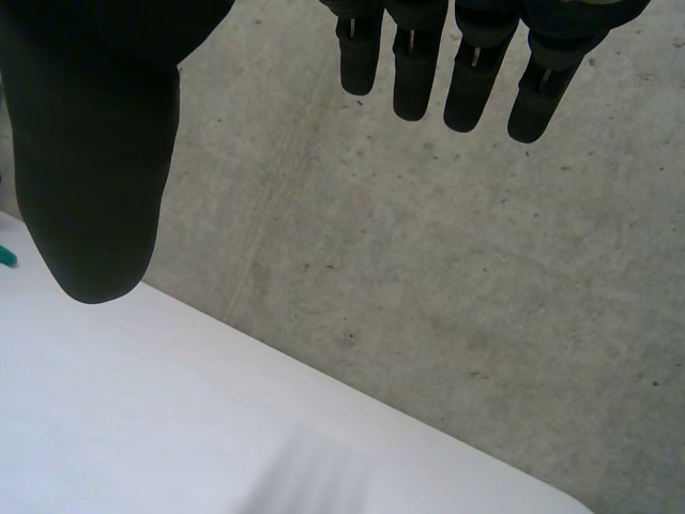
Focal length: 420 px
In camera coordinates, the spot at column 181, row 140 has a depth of 728mm.
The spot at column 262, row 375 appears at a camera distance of 605mm.
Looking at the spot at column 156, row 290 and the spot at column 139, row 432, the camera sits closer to the spot at column 139, row 432.
